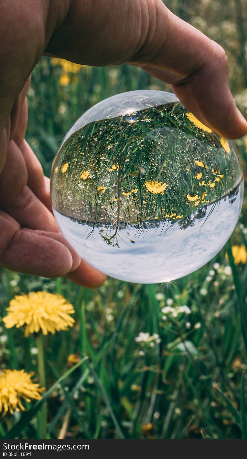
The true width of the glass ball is 0.089 m.
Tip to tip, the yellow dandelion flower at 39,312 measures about 0.039 m.
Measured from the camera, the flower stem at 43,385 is 0.356 m away.
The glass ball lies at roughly 0.306 m from the camera.
